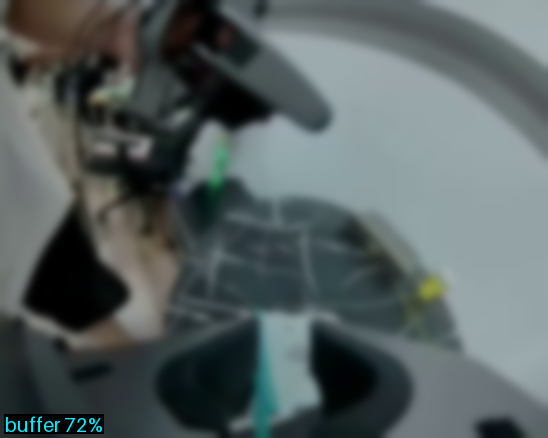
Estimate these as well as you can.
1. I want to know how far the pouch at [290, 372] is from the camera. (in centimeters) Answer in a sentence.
It's roughly 14.4 centimeters from the lens.
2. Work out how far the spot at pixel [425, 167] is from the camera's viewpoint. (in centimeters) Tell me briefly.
Estimated at 46.4 centimeters.
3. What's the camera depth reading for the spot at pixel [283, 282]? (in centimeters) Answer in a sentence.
It's 29.3 centimeters away.
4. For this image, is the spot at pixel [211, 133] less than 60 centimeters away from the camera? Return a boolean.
false
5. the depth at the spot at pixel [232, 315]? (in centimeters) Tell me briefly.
Estimated at 22.2 centimeters.
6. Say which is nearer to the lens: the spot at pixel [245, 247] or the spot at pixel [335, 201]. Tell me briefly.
The spot at pixel [245, 247], by the look of it.
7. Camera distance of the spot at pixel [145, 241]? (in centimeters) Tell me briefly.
98.6 centimeters, roughly.
